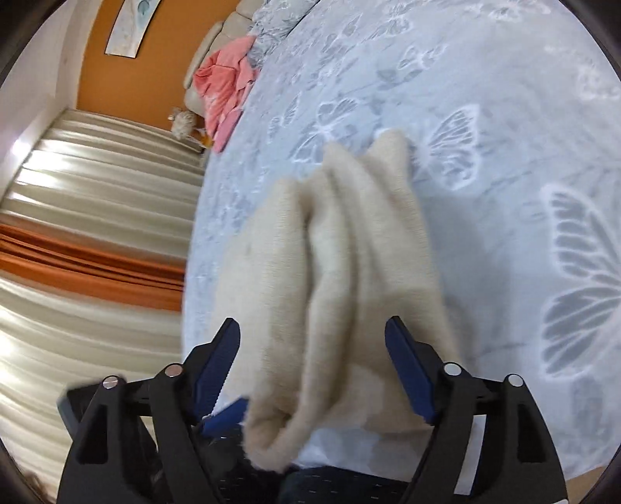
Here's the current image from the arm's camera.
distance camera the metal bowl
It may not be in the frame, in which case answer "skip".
skip
